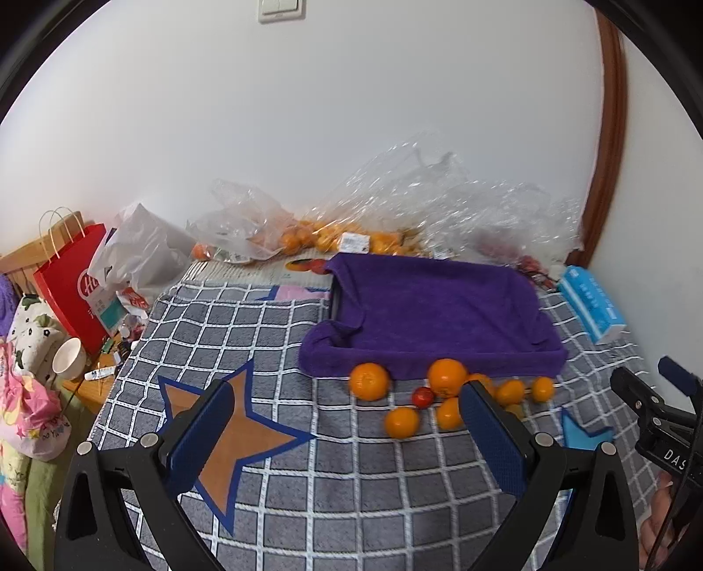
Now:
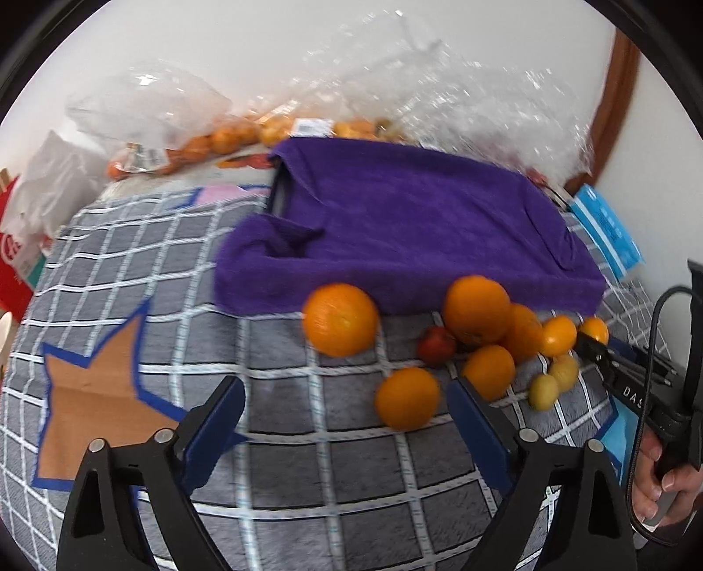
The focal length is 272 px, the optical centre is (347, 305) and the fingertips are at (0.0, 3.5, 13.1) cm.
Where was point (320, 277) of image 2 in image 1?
[359, 359]
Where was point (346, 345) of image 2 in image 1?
[371, 394]
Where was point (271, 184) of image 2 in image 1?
[328, 292]
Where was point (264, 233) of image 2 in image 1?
[329, 332]
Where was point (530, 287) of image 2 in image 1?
[490, 363]
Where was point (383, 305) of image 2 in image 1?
[393, 375]
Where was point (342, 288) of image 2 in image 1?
[371, 365]
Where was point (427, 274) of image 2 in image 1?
[422, 357]
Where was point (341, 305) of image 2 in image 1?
[369, 374]
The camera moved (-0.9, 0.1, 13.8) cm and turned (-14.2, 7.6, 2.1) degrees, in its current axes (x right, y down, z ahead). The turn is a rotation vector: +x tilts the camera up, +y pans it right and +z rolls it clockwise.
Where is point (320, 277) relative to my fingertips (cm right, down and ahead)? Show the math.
Same point in image 1: (359, 359)
Lens distortion: too large to triangulate
Depth ≈ 14.9 cm
Right of the camera = (x - centre x) * depth / focal length = (320 - 347) * 14.9 / 272 = -1.5 cm
Down from the camera = (y - centre y) * depth / focal length = (277 - 305) * 14.9 / 272 = -1.5 cm
Offset = (right, down, depth) - fingertips = (-1.5, -1.5, 14.9) - (0.0, 3.5, 13.1) = (-1.5, -5.0, 1.8) cm
Between the fingers? no
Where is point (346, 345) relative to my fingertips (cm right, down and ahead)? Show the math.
Same point in image 1: (371, 394)
Lens distortion: too large to triangulate
Depth ≈ 13.9 cm
Right of the camera = (x - centre x) * depth / focal length = (346 - 347) * 13.9 / 272 = -0.1 cm
Down from the camera = (y - centre y) * depth / focal length = (345 - 305) * 13.9 / 272 = 2.0 cm
Offset = (right, down, depth) - fingertips = (-0.1, 2.0, 13.9) - (0.0, 3.5, 13.1) = (-0.1, -1.5, 0.8) cm
Between the fingers? maybe
